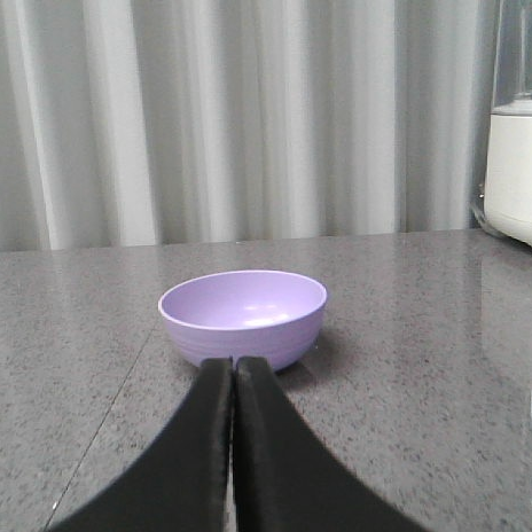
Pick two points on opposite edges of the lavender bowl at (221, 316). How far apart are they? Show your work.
True span ~ 12.5 cm
Edges: (161, 313), (321, 323)
Span in the image = sqrt((321 - 161)**2 + (323 - 313)**2) = 160 px
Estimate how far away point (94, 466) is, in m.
0.35
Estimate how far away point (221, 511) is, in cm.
6.6
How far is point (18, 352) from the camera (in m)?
0.52
